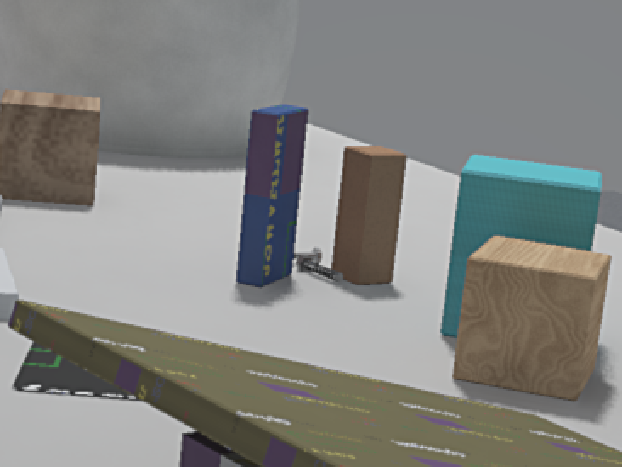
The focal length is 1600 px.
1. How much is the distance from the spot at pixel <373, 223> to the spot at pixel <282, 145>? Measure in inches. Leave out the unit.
2.0
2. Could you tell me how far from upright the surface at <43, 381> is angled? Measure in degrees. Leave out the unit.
90
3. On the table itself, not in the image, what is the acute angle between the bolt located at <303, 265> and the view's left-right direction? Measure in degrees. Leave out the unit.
53
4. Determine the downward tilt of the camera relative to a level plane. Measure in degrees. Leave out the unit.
12
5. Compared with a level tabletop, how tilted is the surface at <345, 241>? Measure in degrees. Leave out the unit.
90
